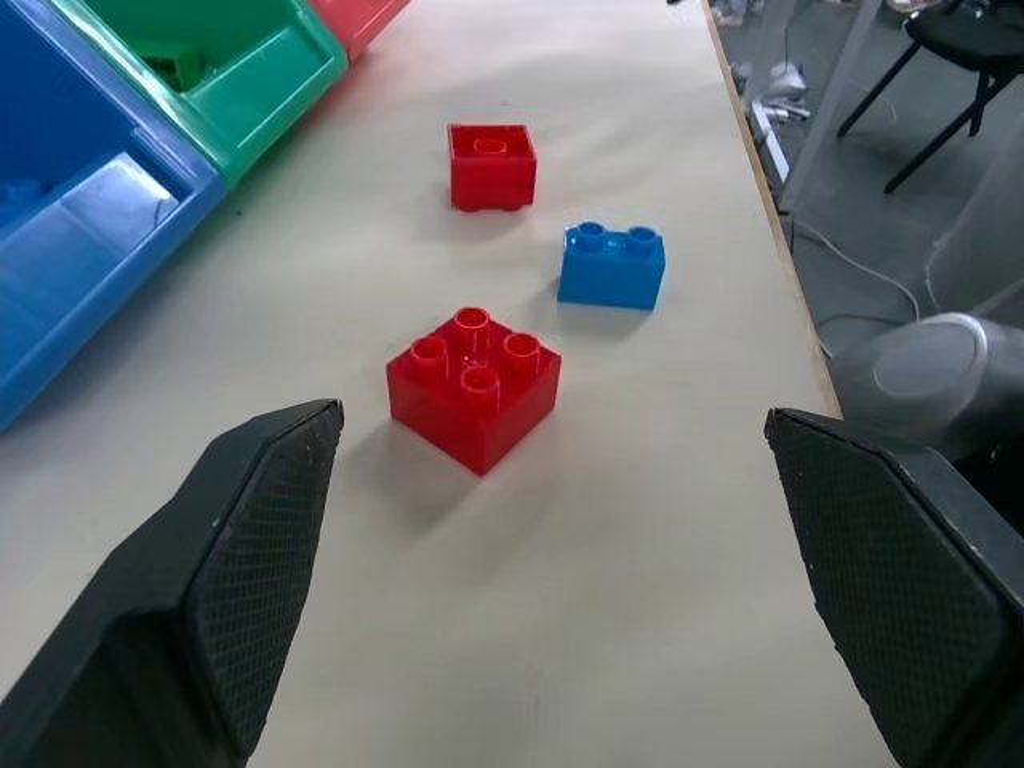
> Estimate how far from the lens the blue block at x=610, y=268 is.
Roughly 19.7 centimeters.
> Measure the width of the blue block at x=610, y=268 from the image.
Roughly 3.1 centimeters.
